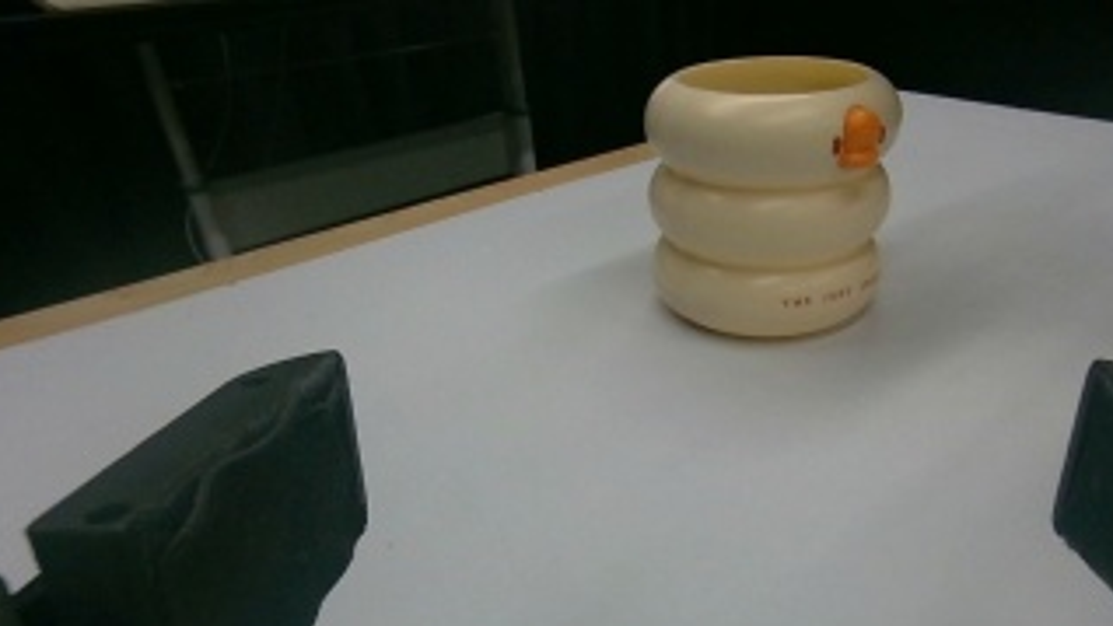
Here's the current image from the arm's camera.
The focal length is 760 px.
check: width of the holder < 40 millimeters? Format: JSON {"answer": false}
